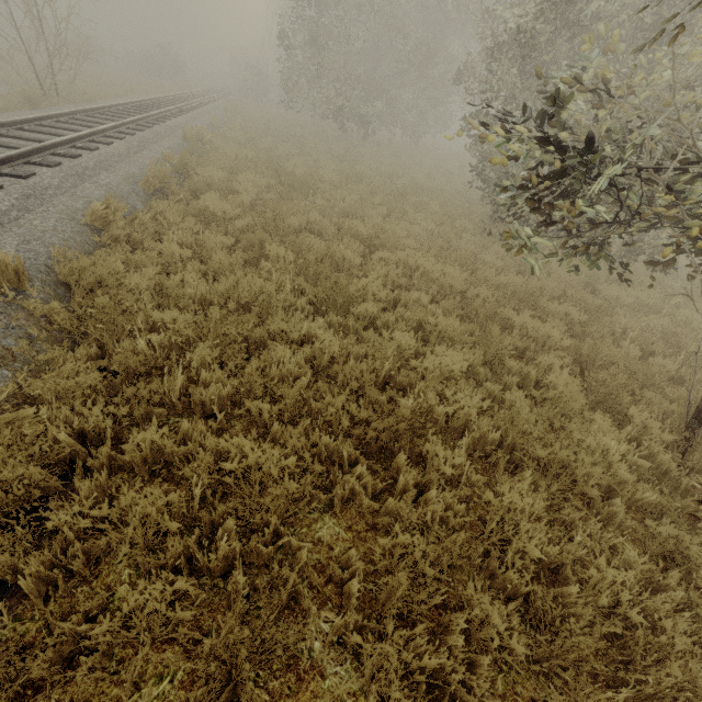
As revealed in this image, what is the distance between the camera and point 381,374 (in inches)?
173

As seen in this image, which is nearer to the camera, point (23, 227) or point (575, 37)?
point (23, 227)

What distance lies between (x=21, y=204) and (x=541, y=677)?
848 cm

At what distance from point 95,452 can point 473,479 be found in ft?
11.4

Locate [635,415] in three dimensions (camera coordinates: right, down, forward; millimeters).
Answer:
(3523, 794, 4344)

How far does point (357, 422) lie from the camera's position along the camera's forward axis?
13.1ft

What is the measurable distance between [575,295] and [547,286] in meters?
0.54

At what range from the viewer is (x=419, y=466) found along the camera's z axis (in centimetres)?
366

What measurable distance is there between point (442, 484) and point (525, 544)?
0.78 metres

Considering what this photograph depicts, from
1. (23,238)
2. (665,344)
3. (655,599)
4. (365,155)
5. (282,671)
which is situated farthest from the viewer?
(365,155)

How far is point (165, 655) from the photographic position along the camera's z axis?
2154 mm

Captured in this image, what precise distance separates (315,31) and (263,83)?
23.2 m

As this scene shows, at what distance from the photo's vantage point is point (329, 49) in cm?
1875

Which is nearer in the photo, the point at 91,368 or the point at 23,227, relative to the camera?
the point at 91,368

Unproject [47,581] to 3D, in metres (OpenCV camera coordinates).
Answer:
(-1.98, 1.51, 2.29)

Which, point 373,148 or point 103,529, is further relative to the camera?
point 373,148

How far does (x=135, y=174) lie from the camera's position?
8141 mm

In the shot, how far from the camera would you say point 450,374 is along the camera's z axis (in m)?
4.28

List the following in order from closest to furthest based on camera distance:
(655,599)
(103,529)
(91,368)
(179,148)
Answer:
(103,529), (655,599), (91,368), (179,148)

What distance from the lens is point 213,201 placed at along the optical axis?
24.7 ft

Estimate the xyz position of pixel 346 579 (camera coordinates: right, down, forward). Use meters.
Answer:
(-0.04, 1.69, 2.60)

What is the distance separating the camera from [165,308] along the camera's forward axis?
4422mm

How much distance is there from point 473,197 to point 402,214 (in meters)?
5.72
